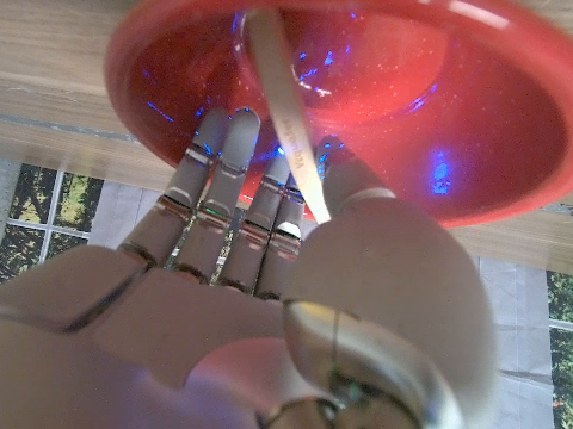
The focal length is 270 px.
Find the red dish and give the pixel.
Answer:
(505, 132)

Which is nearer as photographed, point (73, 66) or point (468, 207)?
point (468, 207)

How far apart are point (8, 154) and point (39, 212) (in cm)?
12.7

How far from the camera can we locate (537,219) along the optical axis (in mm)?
263

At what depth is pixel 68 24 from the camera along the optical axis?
141mm

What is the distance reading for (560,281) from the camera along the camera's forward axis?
46.4 centimetres

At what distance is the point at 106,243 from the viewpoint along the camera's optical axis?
0.55m

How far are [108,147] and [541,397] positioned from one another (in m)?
0.71

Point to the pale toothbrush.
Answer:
(284, 113)

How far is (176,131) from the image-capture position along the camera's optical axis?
0.431ft

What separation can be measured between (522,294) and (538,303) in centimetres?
2.6

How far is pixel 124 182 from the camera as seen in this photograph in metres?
0.54

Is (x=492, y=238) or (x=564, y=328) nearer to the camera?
(x=492, y=238)

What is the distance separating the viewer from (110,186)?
57.1 centimetres

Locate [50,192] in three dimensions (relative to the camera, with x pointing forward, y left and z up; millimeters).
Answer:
(587, 547, 47)

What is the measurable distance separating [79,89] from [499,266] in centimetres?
61.5

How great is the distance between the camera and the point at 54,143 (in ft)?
1.21

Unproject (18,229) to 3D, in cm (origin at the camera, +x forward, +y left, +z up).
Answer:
(57.8, 61.9, -3.2)

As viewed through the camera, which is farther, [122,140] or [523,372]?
[523,372]
